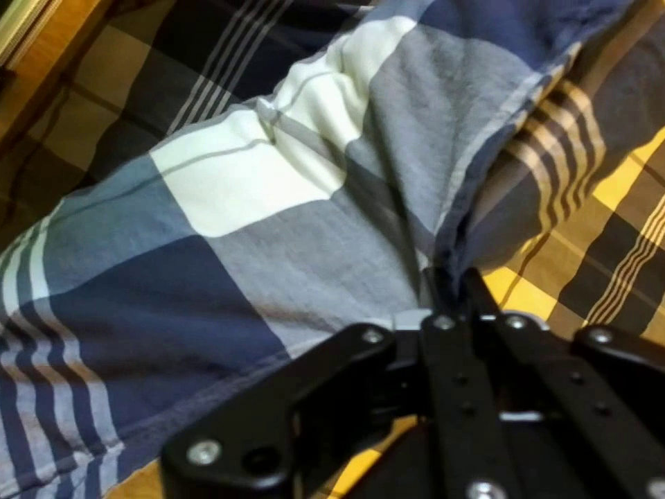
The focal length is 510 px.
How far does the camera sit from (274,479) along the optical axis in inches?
3.38

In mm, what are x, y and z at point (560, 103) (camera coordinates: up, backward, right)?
(47, -160, 73)

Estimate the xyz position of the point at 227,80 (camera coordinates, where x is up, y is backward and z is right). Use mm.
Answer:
(185, -561, -114)

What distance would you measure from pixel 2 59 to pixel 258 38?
9.74 inches

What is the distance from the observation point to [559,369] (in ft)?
0.323

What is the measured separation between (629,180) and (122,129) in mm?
672

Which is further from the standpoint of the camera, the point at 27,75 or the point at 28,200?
the point at 28,200

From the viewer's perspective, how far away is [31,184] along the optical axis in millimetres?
598

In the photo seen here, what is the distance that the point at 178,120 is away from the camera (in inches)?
22.16

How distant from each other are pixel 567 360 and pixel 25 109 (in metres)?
0.584

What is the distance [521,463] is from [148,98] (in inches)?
22.10

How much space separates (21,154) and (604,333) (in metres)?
0.645

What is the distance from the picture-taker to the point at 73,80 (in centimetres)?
56.3

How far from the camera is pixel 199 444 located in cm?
8.8

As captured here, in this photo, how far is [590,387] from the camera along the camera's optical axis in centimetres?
9.3

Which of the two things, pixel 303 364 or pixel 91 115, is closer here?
pixel 303 364

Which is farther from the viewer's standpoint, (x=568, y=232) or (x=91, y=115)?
(x=568, y=232)

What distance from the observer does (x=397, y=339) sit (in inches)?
4.99

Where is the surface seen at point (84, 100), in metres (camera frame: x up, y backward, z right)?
(0.162, -0.566, -0.268)

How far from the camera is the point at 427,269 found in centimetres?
15.9

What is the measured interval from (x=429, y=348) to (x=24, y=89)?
556mm

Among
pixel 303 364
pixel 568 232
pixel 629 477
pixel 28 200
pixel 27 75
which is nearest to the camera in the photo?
pixel 629 477

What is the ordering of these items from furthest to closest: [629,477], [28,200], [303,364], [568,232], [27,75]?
[568,232] > [28,200] > [27,75] > [303,364] > [629,477]
